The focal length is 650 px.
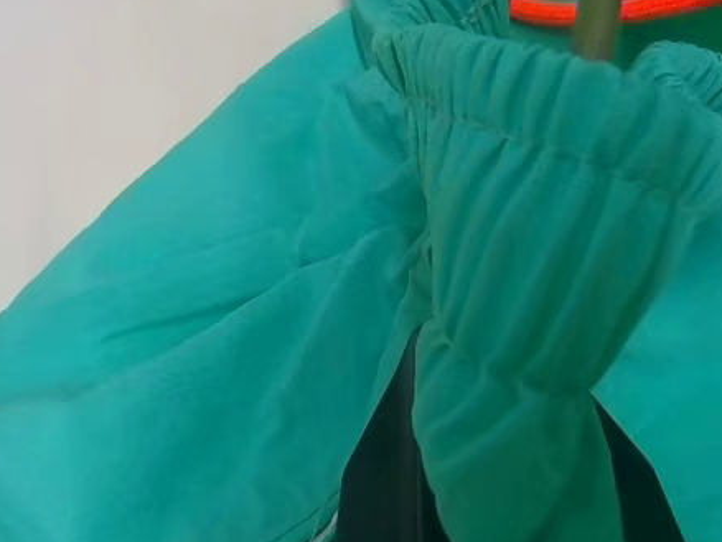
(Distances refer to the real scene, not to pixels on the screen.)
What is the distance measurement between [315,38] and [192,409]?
92mm

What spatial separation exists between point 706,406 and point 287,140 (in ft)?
0.336

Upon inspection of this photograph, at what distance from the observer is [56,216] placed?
18.6cm

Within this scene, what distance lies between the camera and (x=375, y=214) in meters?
0.133

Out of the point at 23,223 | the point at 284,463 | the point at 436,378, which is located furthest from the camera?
the point at 23,223

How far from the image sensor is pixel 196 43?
0.648 ft

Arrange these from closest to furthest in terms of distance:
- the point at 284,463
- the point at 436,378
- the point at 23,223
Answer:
the point at 436,378, the point at 284,463, the point at 23,223

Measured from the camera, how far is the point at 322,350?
12.4cm

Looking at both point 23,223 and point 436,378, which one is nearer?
point 436,378

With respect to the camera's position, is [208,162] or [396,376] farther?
[208,162]

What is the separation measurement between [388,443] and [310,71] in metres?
0.114

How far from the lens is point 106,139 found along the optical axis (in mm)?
193

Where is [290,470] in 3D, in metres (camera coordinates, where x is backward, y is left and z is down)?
(-0.119, 0.012, 0.036)

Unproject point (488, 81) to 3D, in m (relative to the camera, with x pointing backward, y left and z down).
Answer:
(-0.057, -0.011, -0.017)

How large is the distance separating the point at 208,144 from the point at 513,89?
11.1cm

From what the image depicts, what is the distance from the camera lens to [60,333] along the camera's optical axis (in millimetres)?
143

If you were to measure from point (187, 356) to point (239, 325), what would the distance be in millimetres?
12

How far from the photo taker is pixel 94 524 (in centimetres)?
12.8

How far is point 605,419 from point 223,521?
8.2 cm

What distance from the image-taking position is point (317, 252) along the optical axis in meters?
0.137

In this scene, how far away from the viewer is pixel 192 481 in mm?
126

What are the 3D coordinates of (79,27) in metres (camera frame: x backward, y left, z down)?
(-0.218, 0.091, -0.079)

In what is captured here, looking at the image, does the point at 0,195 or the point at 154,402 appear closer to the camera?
the point at 154,402
